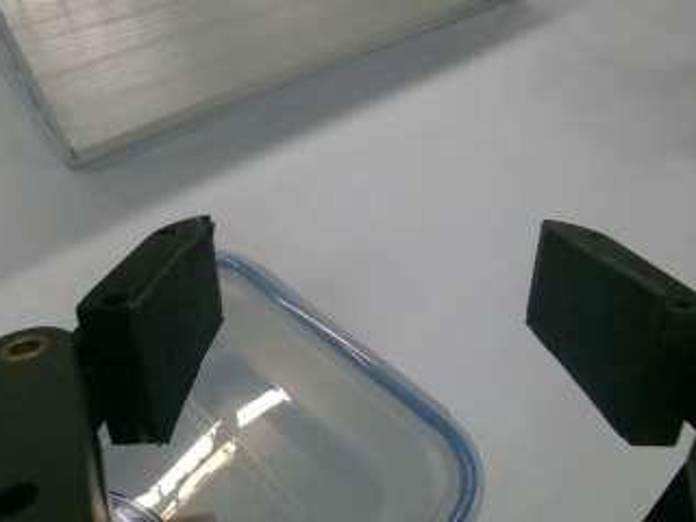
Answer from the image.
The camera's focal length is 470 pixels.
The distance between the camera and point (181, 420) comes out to 0.20 m.
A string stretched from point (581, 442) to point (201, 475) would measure 0.17 m.
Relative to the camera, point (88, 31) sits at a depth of 0.31 m.
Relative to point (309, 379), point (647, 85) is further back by 0.16 m.
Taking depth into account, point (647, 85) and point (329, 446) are 0.38 m apart.
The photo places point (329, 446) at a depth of 0.20 m.
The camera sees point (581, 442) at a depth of 0.22 m.
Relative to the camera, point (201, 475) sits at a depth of 0.19 m.
